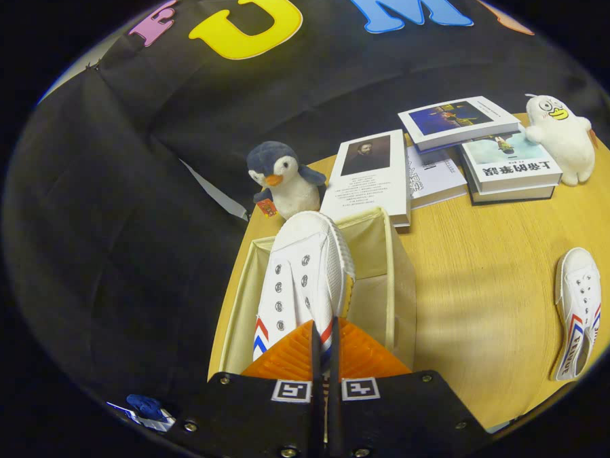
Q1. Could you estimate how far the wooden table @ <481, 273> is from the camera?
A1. Somewhere near 9.6 inches.

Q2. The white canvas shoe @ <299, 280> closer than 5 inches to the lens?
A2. No.

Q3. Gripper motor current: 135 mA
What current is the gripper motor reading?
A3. The gripper motor current reads 135 mA.

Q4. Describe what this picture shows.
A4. A gripper with orange fingers holds a white shoe over a cream fabric bin on a wooden table, with another shoe, some books and two plush toys nearby.

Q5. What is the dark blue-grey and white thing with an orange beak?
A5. A penguin plush toy

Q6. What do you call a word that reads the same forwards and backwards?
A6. A palindrome

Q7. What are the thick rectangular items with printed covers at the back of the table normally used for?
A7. Reading

